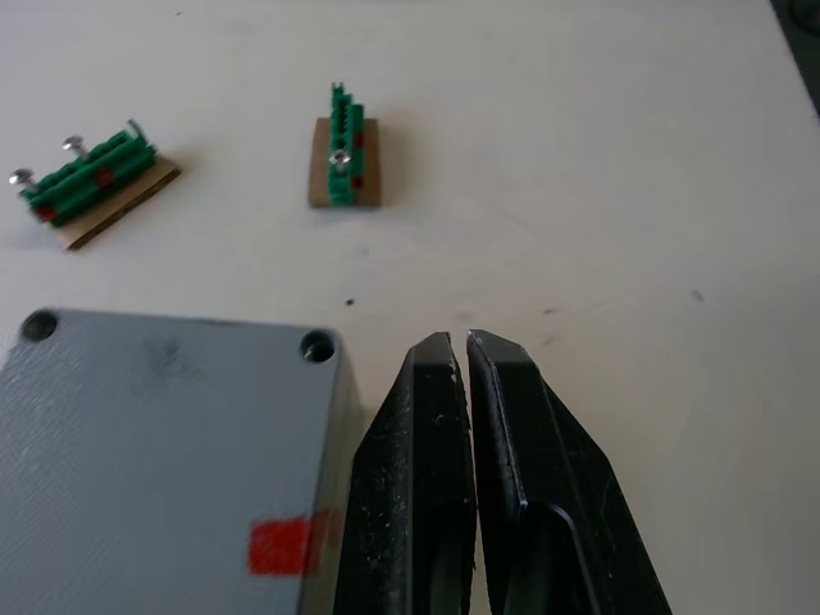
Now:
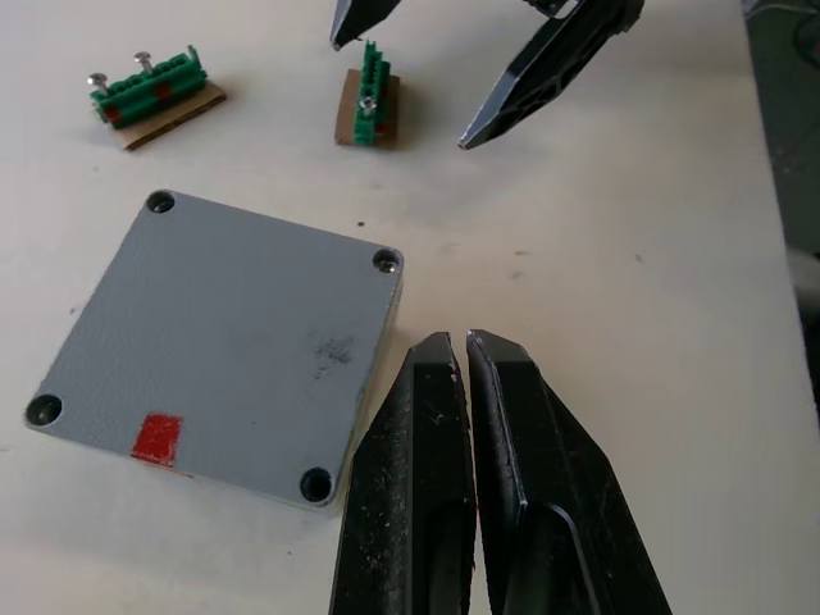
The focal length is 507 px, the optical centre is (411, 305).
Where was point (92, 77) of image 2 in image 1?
[16, 174]
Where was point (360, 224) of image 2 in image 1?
[349, 303]
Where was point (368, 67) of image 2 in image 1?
[337, 114]
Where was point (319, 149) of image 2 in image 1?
[292, 217]
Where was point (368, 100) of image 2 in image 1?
[340, 153]
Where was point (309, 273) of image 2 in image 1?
[267, 412]
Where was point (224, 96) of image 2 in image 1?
[178, 171]
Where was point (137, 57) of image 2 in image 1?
[68, 143]
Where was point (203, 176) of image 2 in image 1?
[158, 268]
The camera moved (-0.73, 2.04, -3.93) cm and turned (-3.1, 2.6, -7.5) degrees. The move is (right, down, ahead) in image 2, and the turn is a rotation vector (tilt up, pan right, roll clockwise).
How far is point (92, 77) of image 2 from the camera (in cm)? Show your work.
Same point in image 1: (16, 174)
Lens distortion: small
With the camera's turn undone = (16, 174) rotated by (3.1, -2.6, 7.5) degrees = (-6, 84)
Parallax in x = -6 - 92 = -98 px
Pixels from centre = -6 - 411 = -417 px
Depth = (focal length * move right - pixels from centre * move ahead) / parallax = (507 * (-0.73) - (-417) * (-3.93)) / (-98) = (-370.11 - 1638.81) / (-98) = -2008.92 / (-98) = 20.5 cm
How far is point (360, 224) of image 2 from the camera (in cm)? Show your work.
Same point in image 1: (349, 303)
Lens distortion: small
With the camera's turn undone = (349, 303) rotated by (3.1, -2.6, 7.5) degrees = (328, 266)
Parallax in y = 266 - 224 = 42 px
Pixels from centre = 266 - 305 = -39 px
Depth = (focal length * move down - pixels from centre * move ahead) / parallax = (507 * 2.04 - (-39) * (-3.93)) / 42 = (1034.28 - 153.27) / 42 = 881.01 / 42 = 21.0 cm
